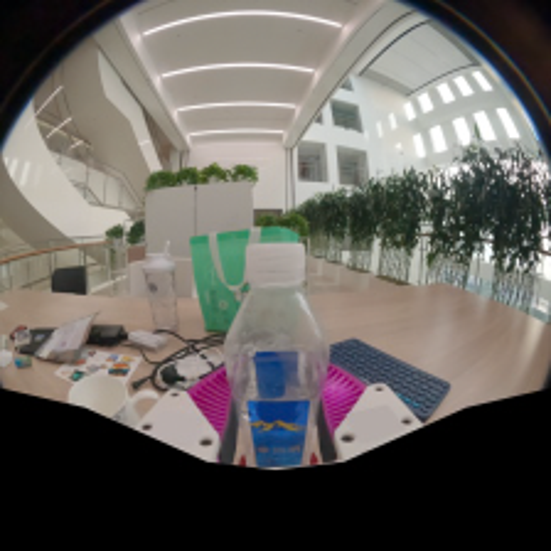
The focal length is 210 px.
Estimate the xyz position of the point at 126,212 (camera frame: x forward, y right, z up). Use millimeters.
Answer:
(4857, -4312, 1767)

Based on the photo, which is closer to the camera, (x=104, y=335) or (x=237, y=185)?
(x=104, y=335)

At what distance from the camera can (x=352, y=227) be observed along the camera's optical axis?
11.391 feet

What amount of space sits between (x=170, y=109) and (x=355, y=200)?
6.197m

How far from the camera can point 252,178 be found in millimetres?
2852

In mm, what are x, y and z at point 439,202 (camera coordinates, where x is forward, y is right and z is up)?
(1820, 1859, 818)

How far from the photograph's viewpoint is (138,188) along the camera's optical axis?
17.191 feet

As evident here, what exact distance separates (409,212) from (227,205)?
93.64 inches

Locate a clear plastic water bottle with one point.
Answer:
[276,333]

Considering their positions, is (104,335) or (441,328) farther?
(441,328)

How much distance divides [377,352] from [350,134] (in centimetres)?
758.3

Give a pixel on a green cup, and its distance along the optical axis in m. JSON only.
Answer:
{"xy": [227, 266], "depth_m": 0.503}

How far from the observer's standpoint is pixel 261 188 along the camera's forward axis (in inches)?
305.41

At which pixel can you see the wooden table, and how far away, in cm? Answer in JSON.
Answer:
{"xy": [431, 321], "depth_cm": 54.5}

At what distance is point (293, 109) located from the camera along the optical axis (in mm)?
5720

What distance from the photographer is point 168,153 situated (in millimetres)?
6876

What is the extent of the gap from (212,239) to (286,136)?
335.13 inches

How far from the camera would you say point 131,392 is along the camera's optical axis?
0.262 metres

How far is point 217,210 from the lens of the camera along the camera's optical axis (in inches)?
107.40

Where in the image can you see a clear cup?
[158,296]
